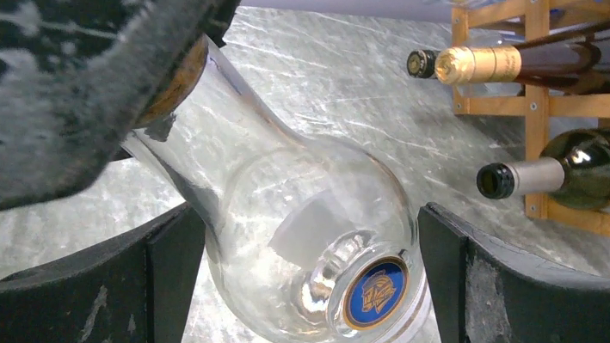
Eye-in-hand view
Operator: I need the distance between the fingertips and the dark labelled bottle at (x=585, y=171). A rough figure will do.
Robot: 27 cm
